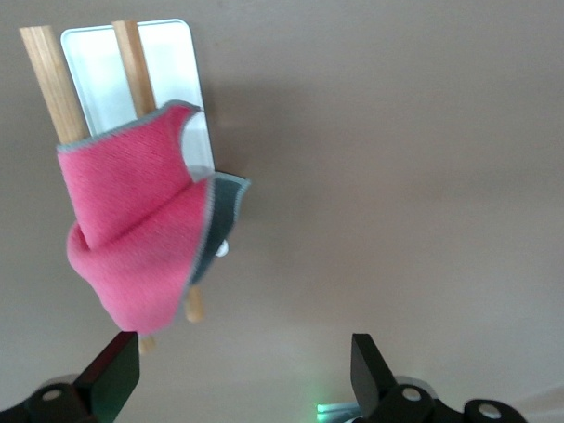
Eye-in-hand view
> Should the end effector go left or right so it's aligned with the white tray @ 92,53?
Left
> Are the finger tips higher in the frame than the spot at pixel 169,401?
Yes
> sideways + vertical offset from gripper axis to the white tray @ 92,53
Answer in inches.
Left 5.6 inches, up 7.0 inches
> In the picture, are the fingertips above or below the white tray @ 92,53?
Below
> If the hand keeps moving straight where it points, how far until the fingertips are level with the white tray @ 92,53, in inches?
~6.3 inches
